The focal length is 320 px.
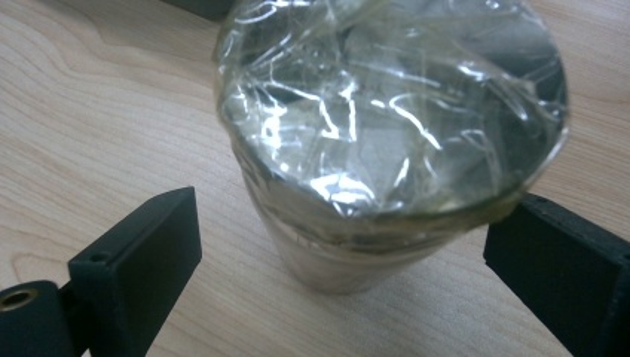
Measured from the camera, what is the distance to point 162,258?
74mm

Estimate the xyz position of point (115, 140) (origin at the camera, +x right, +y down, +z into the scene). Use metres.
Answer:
(-0.096, -0.018, 0.155)

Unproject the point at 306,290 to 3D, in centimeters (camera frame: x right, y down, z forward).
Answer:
(-0.3, 4.4, 12.8)

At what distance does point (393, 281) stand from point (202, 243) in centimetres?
8.0

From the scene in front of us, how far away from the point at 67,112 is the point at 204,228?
9.8 centimetres

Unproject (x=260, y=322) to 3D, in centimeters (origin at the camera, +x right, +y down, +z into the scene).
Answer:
(-2.1, 5.5, 12.3)

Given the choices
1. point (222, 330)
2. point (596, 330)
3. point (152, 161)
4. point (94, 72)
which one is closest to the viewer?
point (596, 330)

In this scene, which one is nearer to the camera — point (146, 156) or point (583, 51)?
point (146, 156)

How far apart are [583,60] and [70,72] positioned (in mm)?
278

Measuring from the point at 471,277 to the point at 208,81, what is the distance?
155 millimetres

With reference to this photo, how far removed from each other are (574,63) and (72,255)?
26.2 cm

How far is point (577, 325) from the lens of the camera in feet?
0.220

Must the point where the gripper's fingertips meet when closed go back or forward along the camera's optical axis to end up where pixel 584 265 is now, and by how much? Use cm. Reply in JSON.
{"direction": "back", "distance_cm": 4.8}

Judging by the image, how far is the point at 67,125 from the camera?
15.8cm

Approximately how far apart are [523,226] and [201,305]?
0.370ft

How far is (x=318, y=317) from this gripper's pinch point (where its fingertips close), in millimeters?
49

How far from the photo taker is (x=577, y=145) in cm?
15.4

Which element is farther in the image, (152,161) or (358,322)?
(152,161)

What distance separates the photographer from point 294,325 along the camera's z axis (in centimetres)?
12.3

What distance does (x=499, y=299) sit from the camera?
126 mm

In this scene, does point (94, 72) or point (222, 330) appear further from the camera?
point (94, 72)

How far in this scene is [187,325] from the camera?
0.123 metres

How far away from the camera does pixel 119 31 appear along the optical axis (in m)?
0.184

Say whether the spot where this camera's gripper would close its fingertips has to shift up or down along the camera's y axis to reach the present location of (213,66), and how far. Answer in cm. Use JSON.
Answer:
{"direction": "up", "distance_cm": 6.7}

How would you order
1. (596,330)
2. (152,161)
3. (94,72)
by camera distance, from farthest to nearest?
(94,72) > (152,161) > (596,330)

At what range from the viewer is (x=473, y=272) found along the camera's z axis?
13.1 centimetres

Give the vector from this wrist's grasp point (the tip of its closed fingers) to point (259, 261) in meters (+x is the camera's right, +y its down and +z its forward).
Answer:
(-0.031, 0.027, 0.020)
